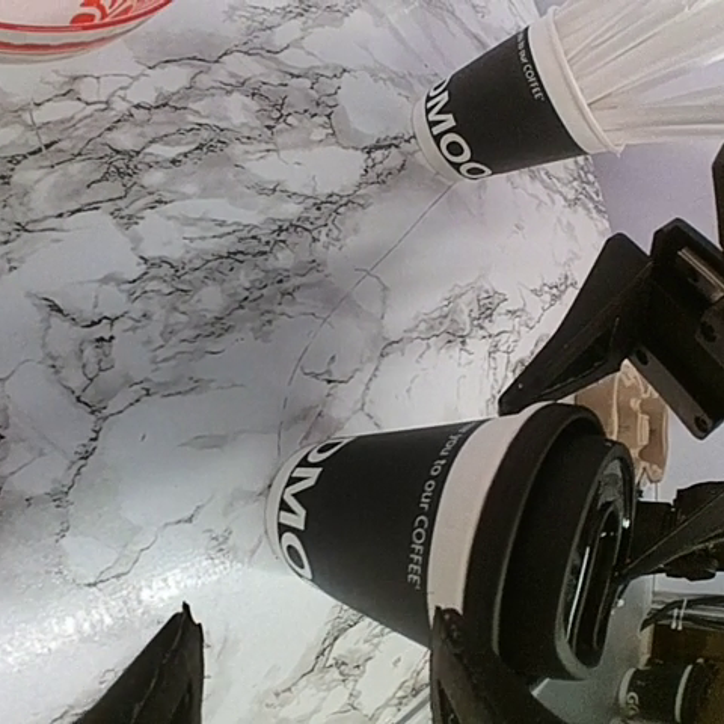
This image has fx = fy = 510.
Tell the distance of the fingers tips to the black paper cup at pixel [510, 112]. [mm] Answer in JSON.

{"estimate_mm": 255}

